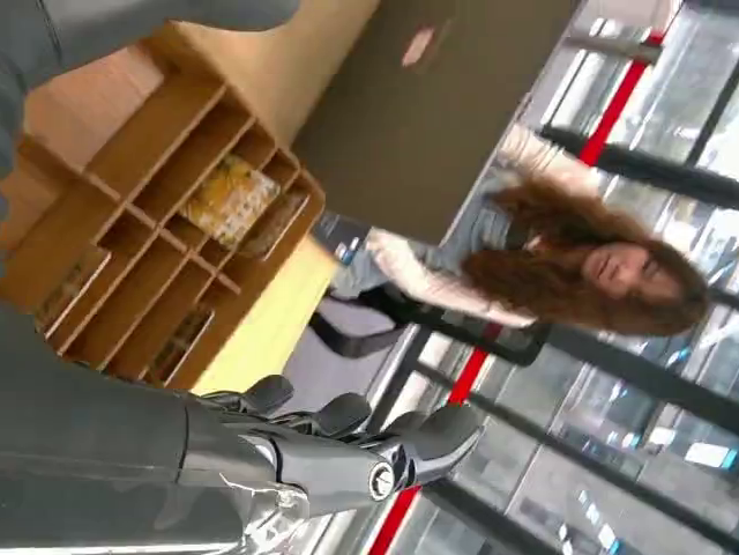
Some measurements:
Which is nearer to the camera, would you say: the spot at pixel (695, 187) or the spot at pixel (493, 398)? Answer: The spot at pixel (695, 187)
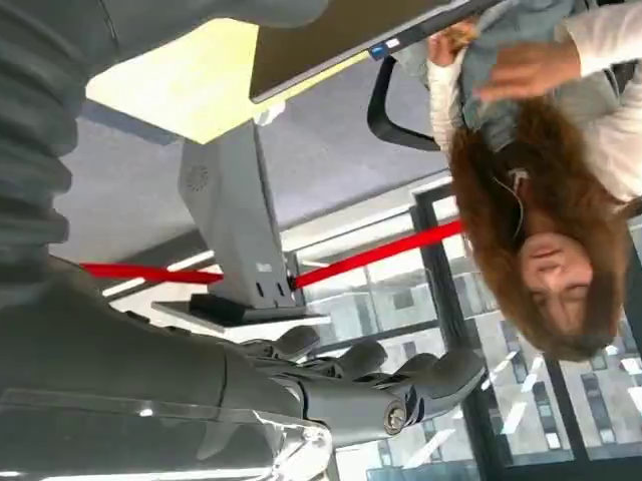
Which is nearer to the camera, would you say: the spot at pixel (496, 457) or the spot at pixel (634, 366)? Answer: The spot at pixel (634, 366)
